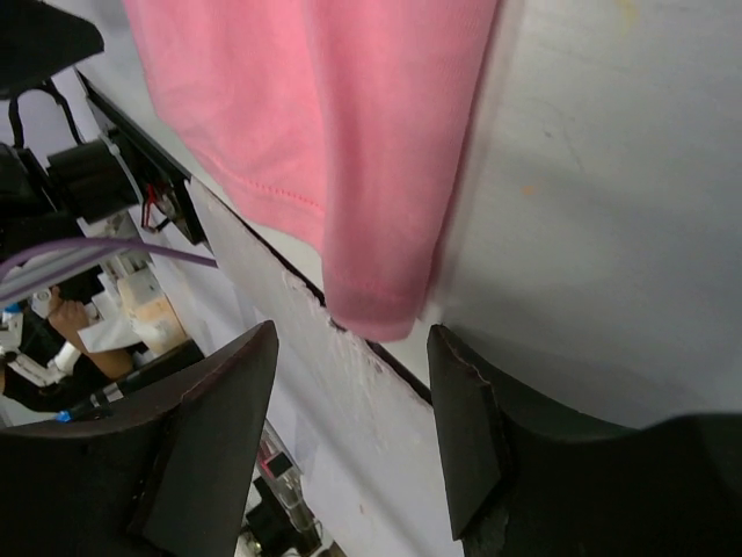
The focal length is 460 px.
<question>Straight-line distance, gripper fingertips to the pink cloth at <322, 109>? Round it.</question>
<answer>I estimate 7 cm.</answer>
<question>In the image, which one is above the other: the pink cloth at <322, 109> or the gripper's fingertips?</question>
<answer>The pink cloth at <322, 109> appears above the gripper's fingertips in the image.</answer>
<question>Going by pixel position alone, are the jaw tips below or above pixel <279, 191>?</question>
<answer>The jaw tips appear below pixel <279, 191> in the camera image.</answer>
